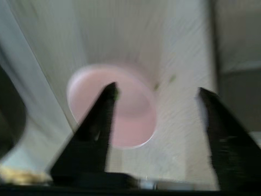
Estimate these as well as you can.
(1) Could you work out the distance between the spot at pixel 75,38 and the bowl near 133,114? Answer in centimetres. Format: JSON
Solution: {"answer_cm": 13.4}
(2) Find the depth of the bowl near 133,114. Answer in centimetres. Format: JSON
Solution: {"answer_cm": 27.1}
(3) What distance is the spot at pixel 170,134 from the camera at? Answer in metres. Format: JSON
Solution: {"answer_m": 0.274}
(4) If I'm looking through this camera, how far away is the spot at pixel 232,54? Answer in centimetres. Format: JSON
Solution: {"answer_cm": 19.3}
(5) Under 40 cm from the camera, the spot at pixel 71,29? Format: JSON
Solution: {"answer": true}
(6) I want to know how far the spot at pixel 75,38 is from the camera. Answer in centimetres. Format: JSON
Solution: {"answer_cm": 24.4}
